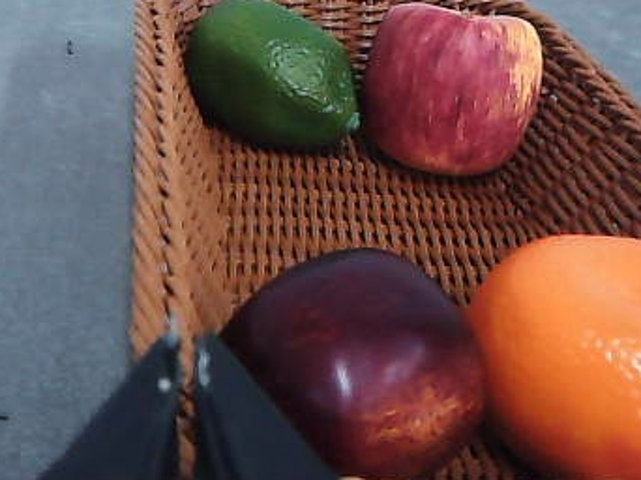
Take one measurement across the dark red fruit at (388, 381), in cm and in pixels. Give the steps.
Physical size ≈ 5.7 cm
Edges: (295, 269), (451, 456)
Apparent size = √((451 − 295)² + (456 − 269)²) = 244 px
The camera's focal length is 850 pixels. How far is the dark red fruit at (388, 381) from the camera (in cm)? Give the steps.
Depth = focal length × physical size ÷ apparent size = 850 × 5.7 ÷ 244 = 19.9 cm
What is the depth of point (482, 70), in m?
0.330
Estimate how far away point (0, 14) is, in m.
0.493
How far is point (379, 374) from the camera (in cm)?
19.7
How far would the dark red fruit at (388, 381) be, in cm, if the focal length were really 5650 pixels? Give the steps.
Depth = focal length × physical size ÷ apparent size = 5650 × 5.7 ÷ 244 = 132.0 cm
